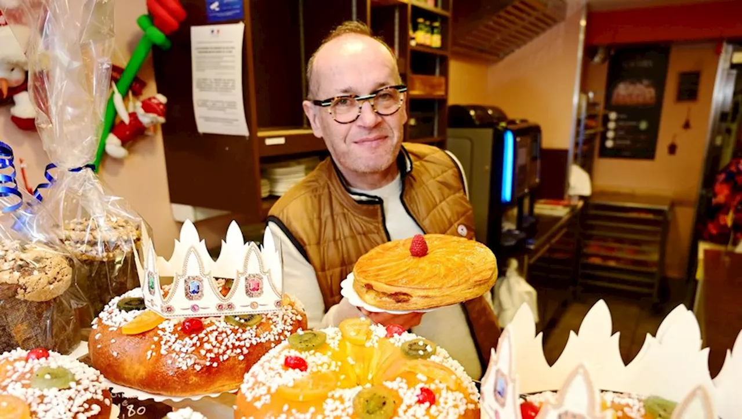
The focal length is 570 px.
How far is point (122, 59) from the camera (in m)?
1.48
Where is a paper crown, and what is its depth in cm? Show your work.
Position in the image: (208, 275)
Edges: (139, 276), (282, 275)
Apparent size = √((282 - 139)² + (276 - 275)²) = 143 px
Physical size ≈ 16.1 cm
Distance from the camera = focal length · physical size / apparent size = 570 · 16.1 / 143 = 64.2 cm
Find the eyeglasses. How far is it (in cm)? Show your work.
Position in the image: (356, 103)
Edges: (312, 102), (403, 96)
Apparent size = √((403 - 312)² + (102 - 96)²) = 91 px
Physical size ≈ 16.7 cm
Distance from the camera = focal length · physical size / apparent size = 570 · 16.7 / 91 = 104.6 cm
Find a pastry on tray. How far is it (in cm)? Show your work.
Position in the image: (357, 376)
Edges: (246, 376), (470, 378)
Apparent size = √((470 - 246)² + (378 - 376)²) = 224 px
Physical size ≈ 22.7 cm
Distance from the camera = focal length · physical size / apparent size = 570 · 22.7 / 224 = 57.8 cm
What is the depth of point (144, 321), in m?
0.69
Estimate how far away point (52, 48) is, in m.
0.78
